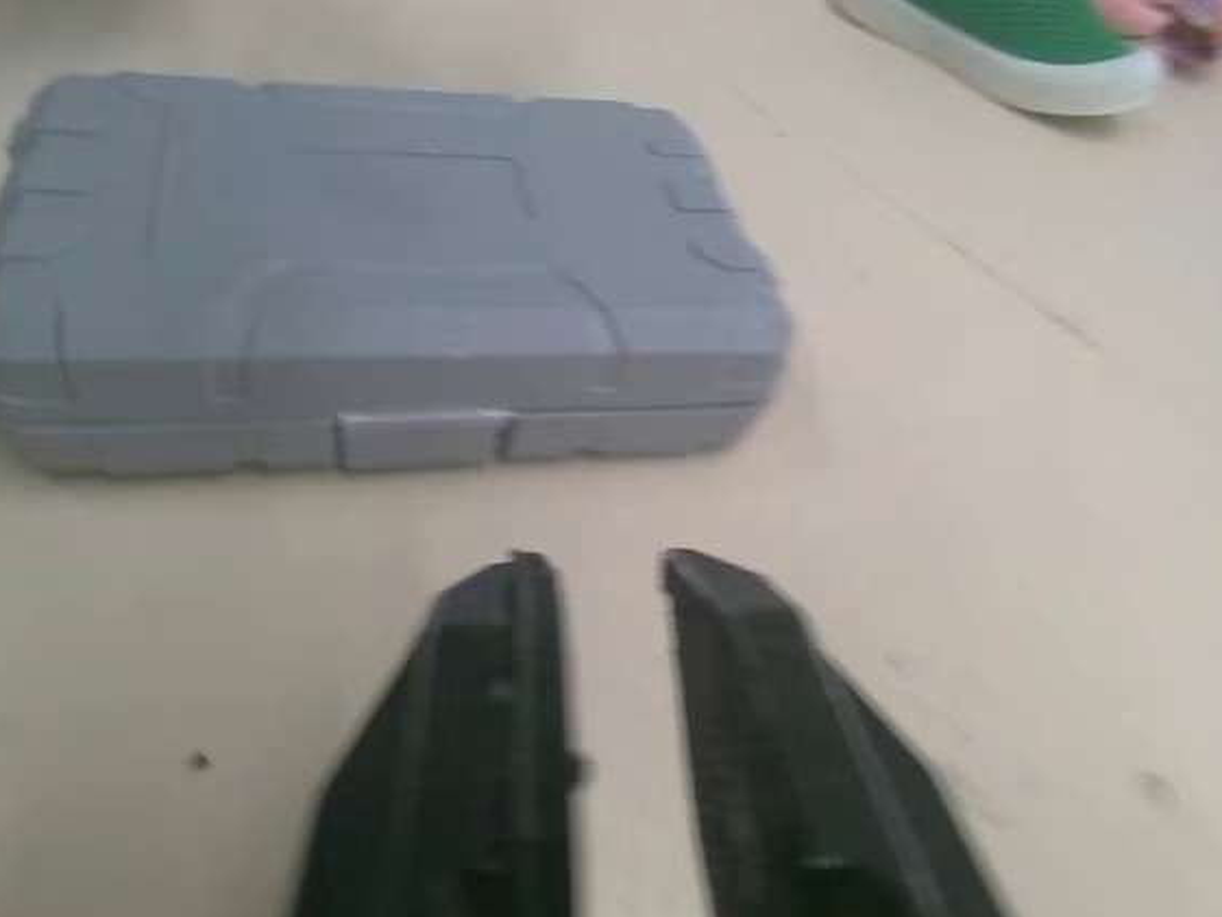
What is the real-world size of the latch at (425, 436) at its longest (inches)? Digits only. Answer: 1.4
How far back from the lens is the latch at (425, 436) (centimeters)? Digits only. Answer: 18.8
